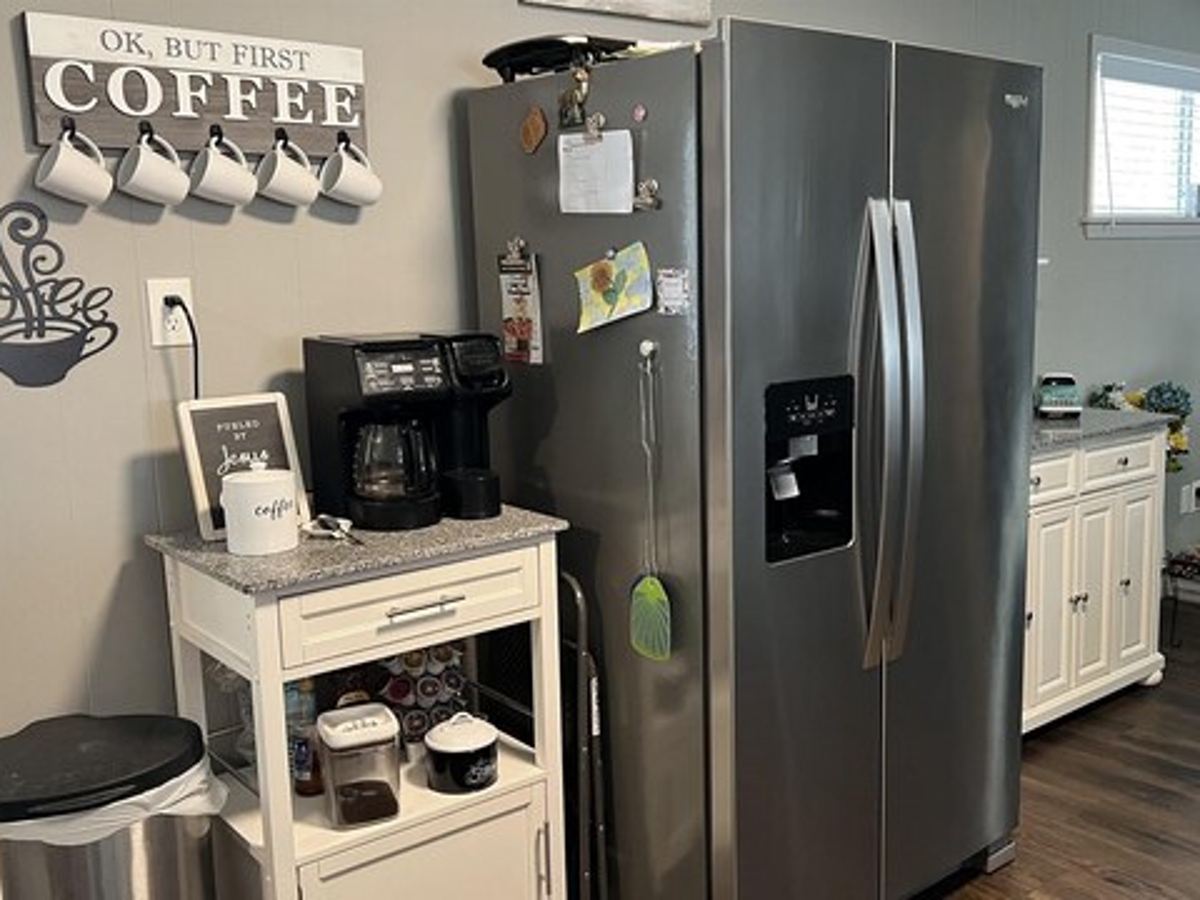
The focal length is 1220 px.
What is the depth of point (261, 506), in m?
2.008
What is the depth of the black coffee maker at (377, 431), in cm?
219.5
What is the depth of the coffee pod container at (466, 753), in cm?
217.4
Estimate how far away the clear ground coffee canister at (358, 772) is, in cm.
204.9
